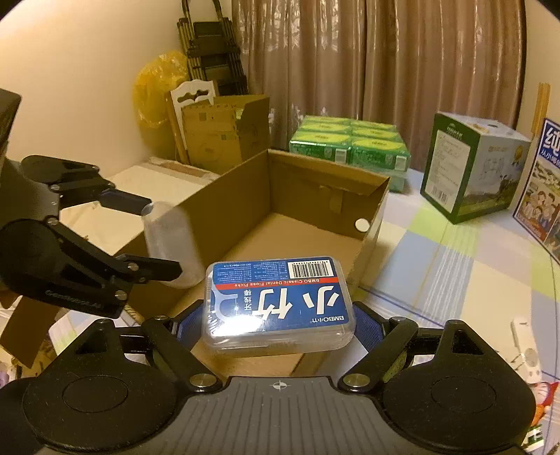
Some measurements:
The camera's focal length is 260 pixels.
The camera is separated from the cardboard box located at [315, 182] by 41 centimeters.
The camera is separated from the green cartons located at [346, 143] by 52 centimeters.
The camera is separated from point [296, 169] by 41 centimeters.
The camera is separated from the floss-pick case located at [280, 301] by 13 centimeters.
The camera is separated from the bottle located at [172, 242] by 20 centimeters.
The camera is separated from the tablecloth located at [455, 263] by 38 centimeters.
